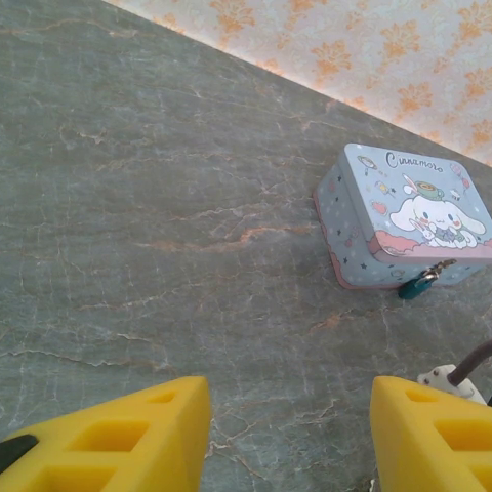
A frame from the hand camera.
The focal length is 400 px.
Laterally, the tiny teal padlock lies away from the gripper tips by 12.9 cm right.
Along the tool axis, the tiny teal padlock sits beyond the tool tip by 28.5 cm.
